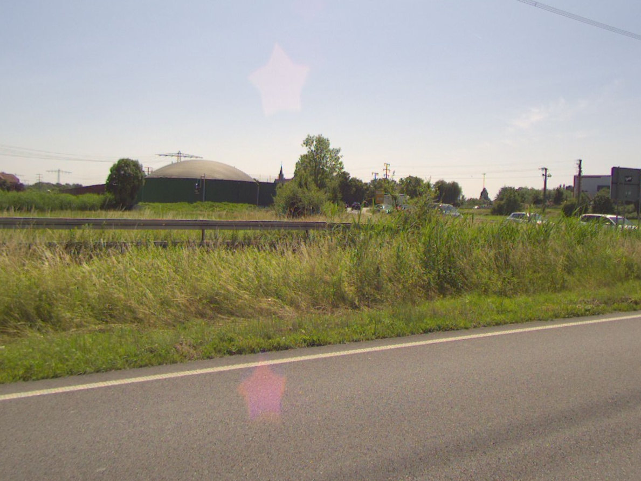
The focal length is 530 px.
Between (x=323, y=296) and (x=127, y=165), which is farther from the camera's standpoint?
(x=127, y=165)

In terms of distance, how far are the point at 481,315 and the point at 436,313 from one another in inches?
28.9

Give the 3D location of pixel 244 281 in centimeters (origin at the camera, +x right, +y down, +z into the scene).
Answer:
(-130, 67, 899)

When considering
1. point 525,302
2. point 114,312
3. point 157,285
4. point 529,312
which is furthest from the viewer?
point 525,302

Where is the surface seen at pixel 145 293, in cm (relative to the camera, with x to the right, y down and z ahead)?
(-270, 79, 807)

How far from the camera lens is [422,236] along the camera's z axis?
39.3 feet

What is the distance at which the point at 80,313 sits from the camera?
7.05 metres

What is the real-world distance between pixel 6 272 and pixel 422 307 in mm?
5968

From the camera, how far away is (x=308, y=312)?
8.19m

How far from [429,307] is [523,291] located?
4477 mm

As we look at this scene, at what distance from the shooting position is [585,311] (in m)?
9.34

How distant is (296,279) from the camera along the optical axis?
9.72 metres

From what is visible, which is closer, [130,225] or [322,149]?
[130,225]

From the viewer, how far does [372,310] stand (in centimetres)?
803

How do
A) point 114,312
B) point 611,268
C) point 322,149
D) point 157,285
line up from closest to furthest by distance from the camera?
point 114,312 → point 157,285 → point 611,268 → point 322,149

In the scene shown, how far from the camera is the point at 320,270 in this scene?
9912 mm

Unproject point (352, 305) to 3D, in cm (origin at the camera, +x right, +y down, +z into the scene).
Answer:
(57, 113, 969)

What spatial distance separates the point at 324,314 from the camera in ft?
28.1

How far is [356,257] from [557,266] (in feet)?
18.4

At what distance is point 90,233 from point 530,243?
1213 centimetres

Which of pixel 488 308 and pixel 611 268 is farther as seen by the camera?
pixel 611 268

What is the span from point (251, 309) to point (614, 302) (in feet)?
22.5

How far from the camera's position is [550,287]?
40.3 ft
